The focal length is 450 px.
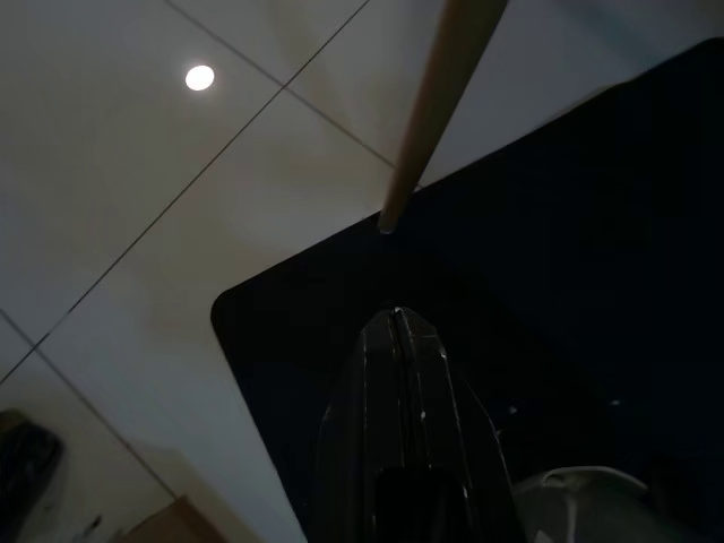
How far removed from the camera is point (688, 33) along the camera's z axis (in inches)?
32.21

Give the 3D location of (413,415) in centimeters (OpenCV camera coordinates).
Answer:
(0.9, 2.5, 7.6)

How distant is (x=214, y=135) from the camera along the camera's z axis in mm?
785

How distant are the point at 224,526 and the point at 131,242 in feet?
1.530

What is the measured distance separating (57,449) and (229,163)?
20.34 inches

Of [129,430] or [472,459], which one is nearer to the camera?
[472,459]

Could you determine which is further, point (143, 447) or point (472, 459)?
point (143, 447)

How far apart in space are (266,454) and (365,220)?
388 mm

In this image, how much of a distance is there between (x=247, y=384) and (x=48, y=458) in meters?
0.300

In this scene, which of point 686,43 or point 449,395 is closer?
point 449,395

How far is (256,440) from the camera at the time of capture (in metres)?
0.650

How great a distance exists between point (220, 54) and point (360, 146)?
1.090 ft

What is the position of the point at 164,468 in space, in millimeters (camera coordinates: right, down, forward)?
(-290, 292, 649)

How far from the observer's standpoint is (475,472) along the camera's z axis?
0.231ft

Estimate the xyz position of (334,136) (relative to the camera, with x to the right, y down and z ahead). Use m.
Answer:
(-0.048, -0.231, 0.772)

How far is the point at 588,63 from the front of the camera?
31.85 inches

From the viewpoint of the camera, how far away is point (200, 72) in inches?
31.50

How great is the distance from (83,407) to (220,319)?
0.797 feet

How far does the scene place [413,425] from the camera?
0.074 metres

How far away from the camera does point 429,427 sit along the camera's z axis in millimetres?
74

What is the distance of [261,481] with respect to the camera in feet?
2.085
